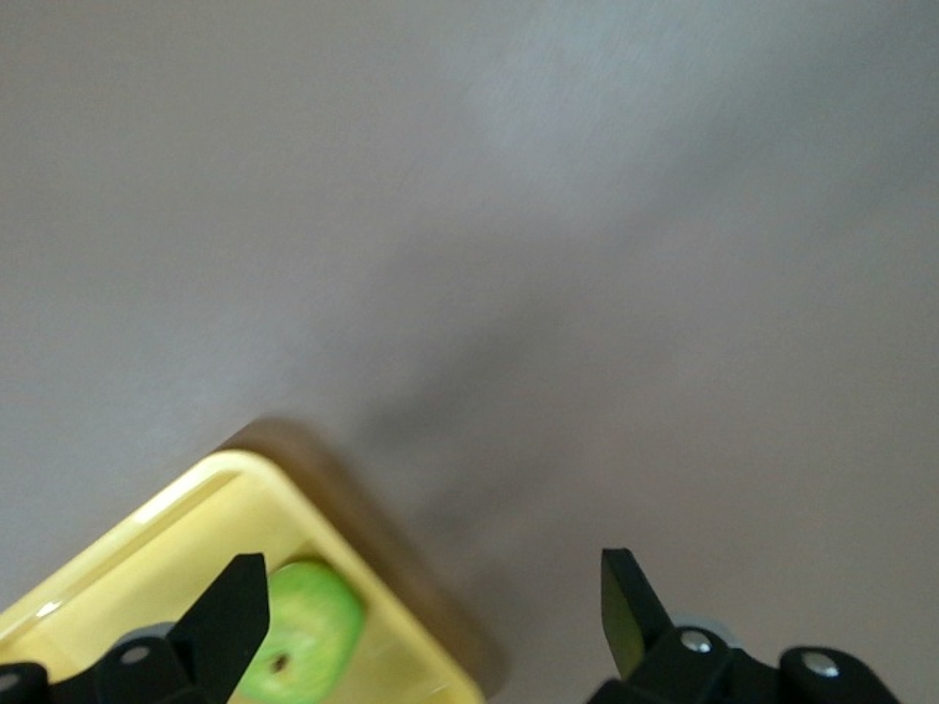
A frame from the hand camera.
(1) Give the depth of the apple relative to the camera. I need it in mm. No need to be exact.
Solution: 337
(2) Distance and direction, both horizontal and vertical, from the gripper's aim to the apple? I need it in mm. No need to be exact. Positive means left and down.
Solution: +80, +116
